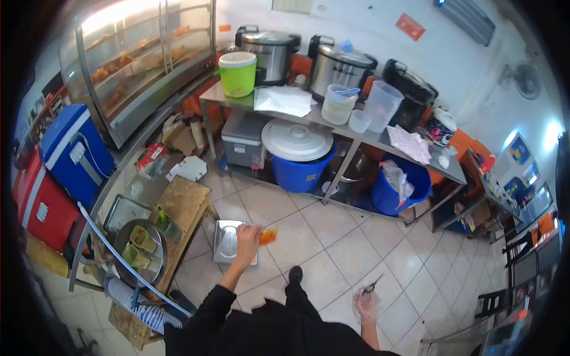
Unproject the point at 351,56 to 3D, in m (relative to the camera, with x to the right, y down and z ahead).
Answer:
(0.342, -0.694, 0.827)

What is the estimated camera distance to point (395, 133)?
1.012 metres

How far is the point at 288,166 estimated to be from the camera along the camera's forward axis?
1227 millimetres

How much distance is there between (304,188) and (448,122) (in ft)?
4.187

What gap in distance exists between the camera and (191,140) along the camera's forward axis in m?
1.495

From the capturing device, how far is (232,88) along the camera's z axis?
0.907m

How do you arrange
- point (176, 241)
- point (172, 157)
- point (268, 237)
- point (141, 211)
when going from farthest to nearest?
point (172, 157) > point (141, 211) > point (176, 241) > point (268, 237)

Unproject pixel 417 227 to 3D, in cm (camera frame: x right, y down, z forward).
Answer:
(127.0, 49.5, 147.9)

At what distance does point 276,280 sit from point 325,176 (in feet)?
2.921

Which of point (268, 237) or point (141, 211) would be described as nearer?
point (268, 237)

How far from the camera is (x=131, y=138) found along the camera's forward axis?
26.65 inches

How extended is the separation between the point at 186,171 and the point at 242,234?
1.207 metres

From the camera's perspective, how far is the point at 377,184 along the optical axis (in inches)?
58.39

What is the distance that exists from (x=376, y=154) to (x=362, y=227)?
2.105 ft

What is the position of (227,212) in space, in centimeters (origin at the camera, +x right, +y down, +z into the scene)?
(-52.1, 27.3, 139.9)

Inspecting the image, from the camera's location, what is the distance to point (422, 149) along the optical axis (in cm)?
90.7

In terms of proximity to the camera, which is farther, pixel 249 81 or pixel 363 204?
pixel 363 204

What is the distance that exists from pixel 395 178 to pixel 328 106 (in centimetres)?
69.0

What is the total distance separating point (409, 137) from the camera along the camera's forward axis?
3.366 feet

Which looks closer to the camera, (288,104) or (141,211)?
(288,104)

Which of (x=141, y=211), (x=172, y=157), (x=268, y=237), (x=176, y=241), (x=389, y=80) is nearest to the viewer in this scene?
(x=268, y=237)

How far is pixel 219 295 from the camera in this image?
14.44 inches

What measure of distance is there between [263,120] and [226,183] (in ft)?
2.142
